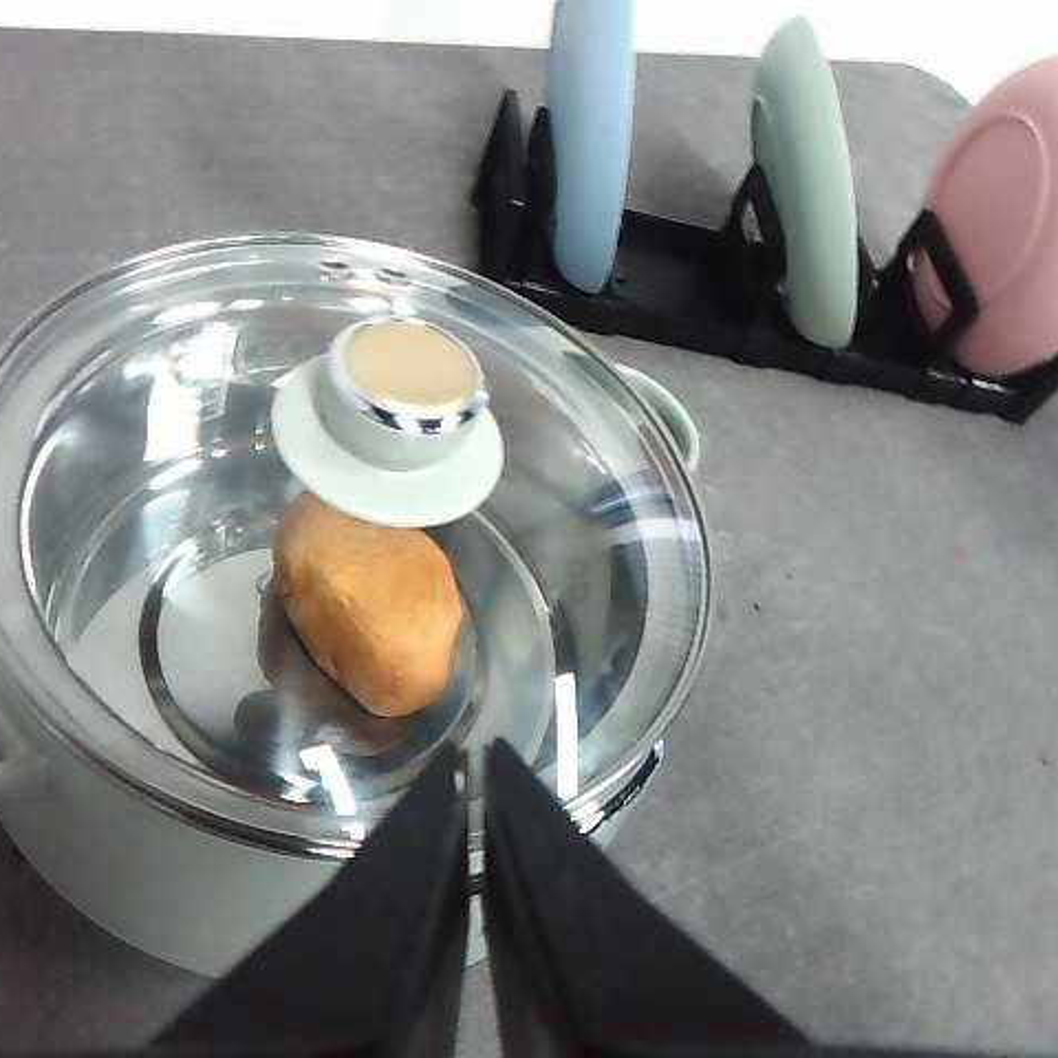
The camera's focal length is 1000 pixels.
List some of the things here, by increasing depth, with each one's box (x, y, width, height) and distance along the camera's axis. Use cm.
- orange bread roll: [276, 494, 189, 222]; 34.9 cm
- blue plate: [547, 0, 88, 293]; 49.0 cm
- green plate: [752, 18, 105, 330]; 55.6 cm

